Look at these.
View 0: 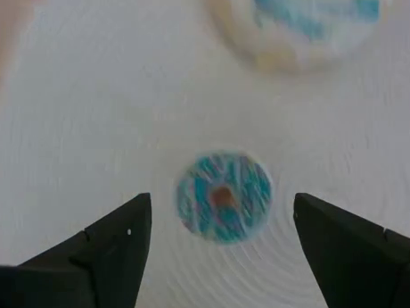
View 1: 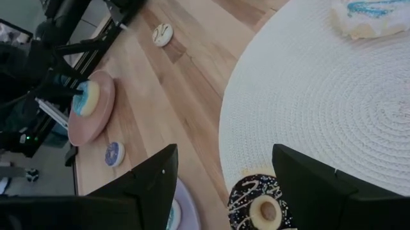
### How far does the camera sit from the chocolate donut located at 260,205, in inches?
8.0 in

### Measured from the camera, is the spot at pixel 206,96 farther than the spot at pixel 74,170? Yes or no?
no

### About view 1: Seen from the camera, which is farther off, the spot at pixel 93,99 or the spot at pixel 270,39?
the spot at pixel 93,99

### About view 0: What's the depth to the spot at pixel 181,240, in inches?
6.2 in

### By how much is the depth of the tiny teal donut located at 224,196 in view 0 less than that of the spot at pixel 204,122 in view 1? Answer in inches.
5.9 in

